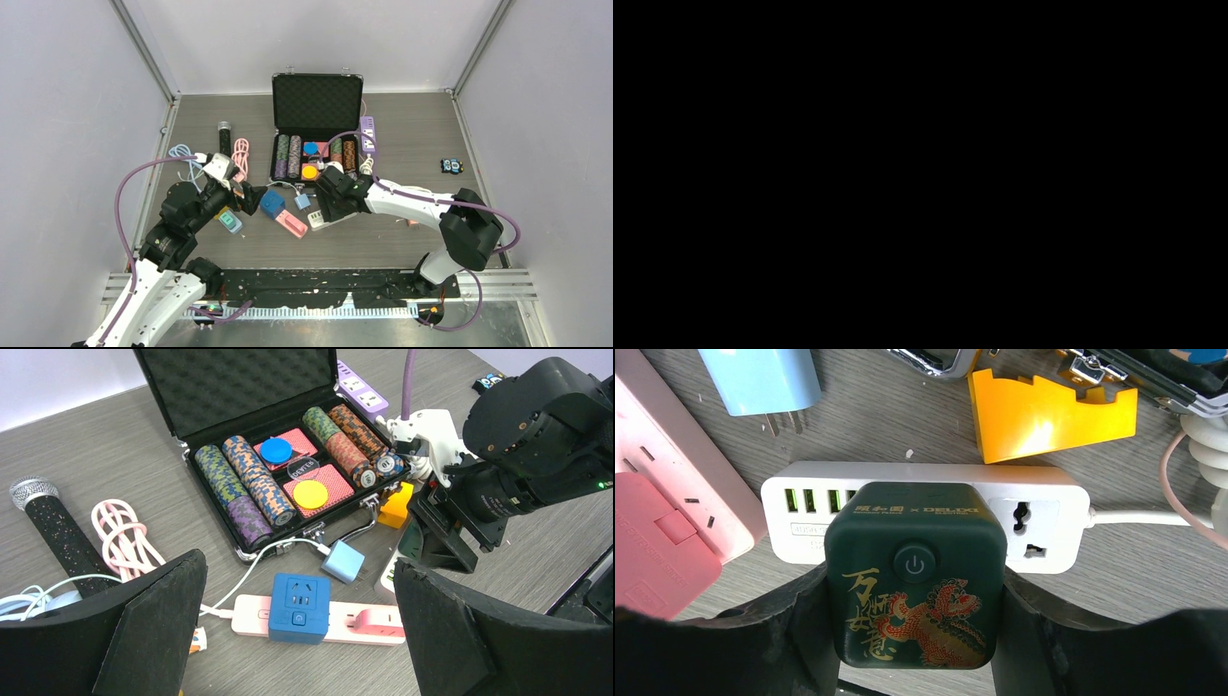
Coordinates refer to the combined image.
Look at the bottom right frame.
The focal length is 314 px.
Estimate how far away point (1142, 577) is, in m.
0.196
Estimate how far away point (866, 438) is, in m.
0.168
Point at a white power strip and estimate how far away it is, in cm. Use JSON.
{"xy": [1041, 519], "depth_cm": 15.1}
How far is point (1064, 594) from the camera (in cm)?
20.4
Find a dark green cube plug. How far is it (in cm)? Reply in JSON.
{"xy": [914, 588], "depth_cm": 9.7}
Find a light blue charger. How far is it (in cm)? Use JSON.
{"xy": [759, 378], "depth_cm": 13.0}
